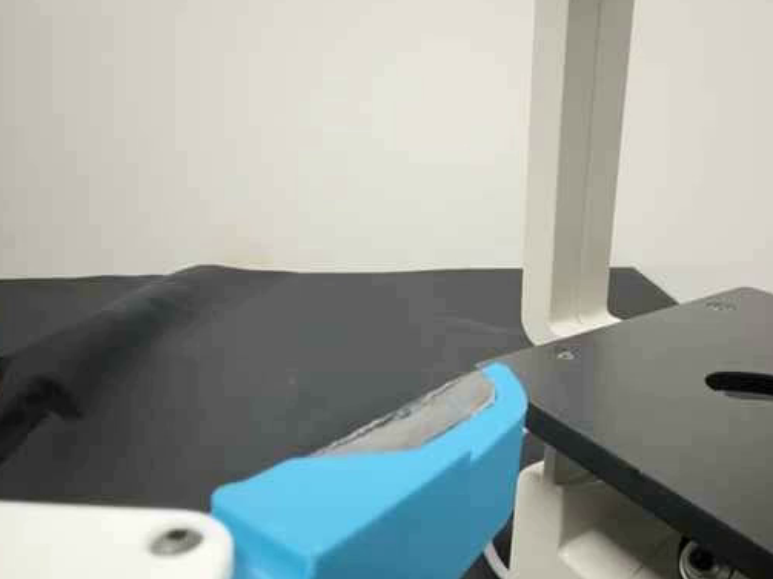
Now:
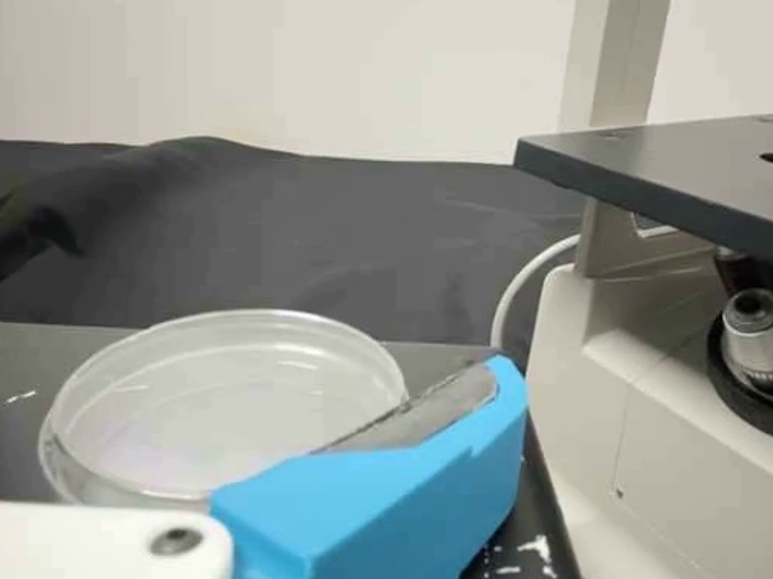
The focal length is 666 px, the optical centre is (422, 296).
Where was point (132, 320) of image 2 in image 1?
[123, 490]
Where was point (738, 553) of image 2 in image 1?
out of view
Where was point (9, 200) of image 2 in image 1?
[8, 370]
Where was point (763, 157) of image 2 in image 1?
[710, 382]
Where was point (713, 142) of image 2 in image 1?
[661, 357]
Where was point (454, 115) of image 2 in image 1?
[442, 230]
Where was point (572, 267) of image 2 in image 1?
[541, 470]
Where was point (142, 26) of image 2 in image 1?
[140, 168]
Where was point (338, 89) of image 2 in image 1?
[329, 213]
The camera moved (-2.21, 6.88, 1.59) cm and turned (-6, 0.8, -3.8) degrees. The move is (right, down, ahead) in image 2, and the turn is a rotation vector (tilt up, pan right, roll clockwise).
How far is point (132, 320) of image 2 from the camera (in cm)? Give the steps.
In image 1: (123, 490)
Lens distortion: small
Without the rotation = (123, 490) rotated by (6, -0.8, 3.8) degrees = (109, 397)
Disparity in y = 397 - 320 = 77 px
Pixels from centre = 397 - 296 = 101 px
Depth = (focal length · move down - pixels from centre · move ahead) / disparity = (666 · 6.88 - 101 · 1.59) / 77 = (4582.08 - 160.59) / 77 = 4421.49 / 77 = 57.4 cm
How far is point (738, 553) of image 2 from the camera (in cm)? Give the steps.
In image 1: out of view, so can't triangulate
Estimated depth ≈ 25.7 cm
